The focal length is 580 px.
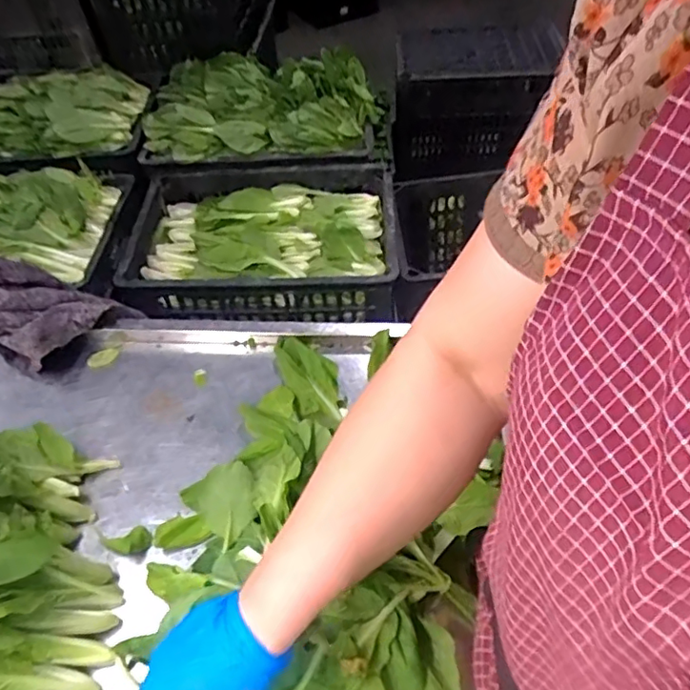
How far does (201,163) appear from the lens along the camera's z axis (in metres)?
1.087

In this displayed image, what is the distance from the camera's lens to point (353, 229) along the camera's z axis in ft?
3.468

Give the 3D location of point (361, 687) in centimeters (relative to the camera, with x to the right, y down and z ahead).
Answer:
(1.2, 25.5, 41.9)

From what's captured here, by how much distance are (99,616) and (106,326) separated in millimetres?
329

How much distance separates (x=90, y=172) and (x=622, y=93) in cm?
104.7

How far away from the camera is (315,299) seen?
97.0 cm

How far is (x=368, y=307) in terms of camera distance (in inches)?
38.66

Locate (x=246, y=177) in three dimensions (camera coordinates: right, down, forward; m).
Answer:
(-0.185, -0.312, 1.106)

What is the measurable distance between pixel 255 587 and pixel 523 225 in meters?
0.270

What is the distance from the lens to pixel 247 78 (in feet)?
3.792

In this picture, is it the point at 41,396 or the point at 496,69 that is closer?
the point at 41,396

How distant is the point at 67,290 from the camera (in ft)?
2.247

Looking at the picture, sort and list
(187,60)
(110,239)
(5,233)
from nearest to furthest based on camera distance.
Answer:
(5,233), (110,239), (187,60)

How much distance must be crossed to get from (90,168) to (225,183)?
241 mm

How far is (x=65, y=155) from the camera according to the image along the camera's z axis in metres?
1.055

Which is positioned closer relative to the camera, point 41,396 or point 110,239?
point 41,396

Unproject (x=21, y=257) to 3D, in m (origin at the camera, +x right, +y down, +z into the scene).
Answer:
(-0.512, -0.137, 0.922)

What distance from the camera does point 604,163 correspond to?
0.205m

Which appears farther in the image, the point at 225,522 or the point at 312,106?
the point at 312,106

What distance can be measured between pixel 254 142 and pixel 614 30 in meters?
0.961

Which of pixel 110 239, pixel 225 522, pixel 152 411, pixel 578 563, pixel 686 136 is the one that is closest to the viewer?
pixel 686 136

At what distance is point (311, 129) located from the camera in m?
1.098

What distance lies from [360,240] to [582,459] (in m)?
0.878
